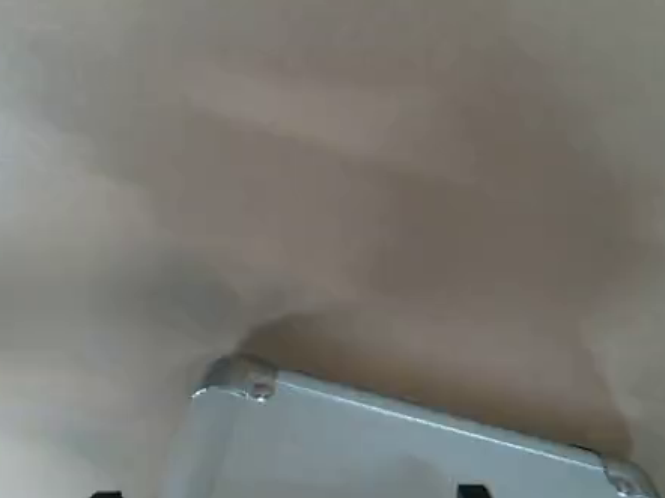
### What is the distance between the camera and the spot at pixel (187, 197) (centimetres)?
17.5

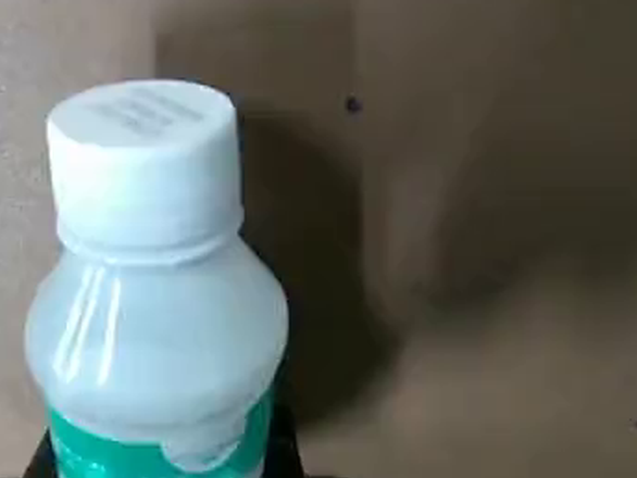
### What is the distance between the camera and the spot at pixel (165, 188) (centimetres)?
9.8

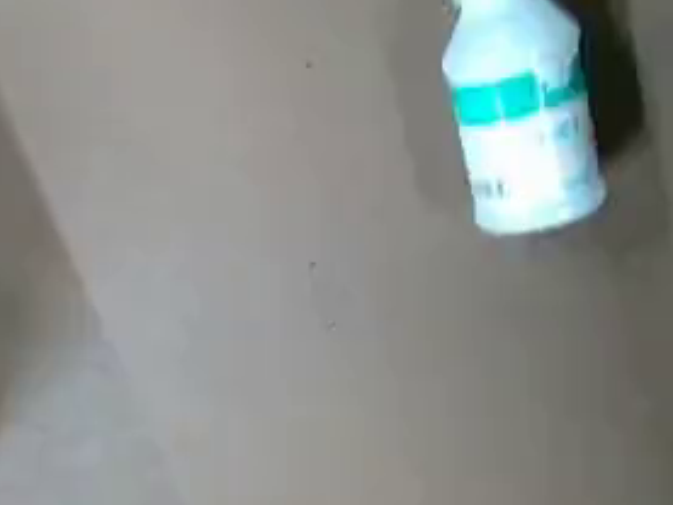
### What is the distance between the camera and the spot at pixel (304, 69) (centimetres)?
37.5

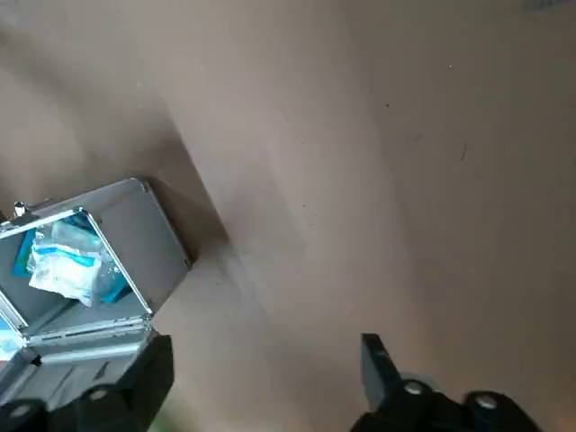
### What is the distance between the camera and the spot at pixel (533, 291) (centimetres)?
43.3

